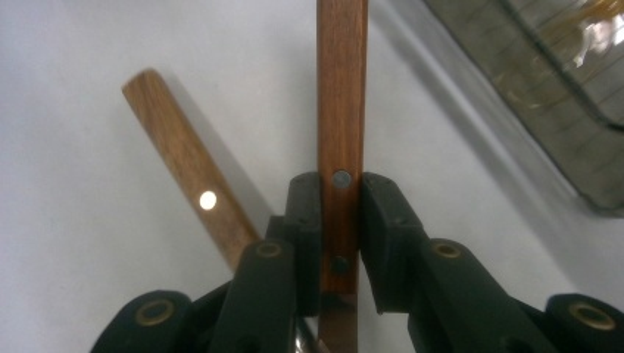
From the viewpoint of this photo, pixel (443, 272) is 0.060 metres away.
The difference in camera distance, pixel (258, 159) minus the wooden-handled knife at (340, 94), is 0.051 metres.
Measured from the camera, the farther of pixel (245, 77) and pixel (242, 318) is pixel (245, 77).
Pixel (240, 144) sits 0.133 metres from the camera.
The distance between the lens and pixel (30, 296) is 0.124 metres.
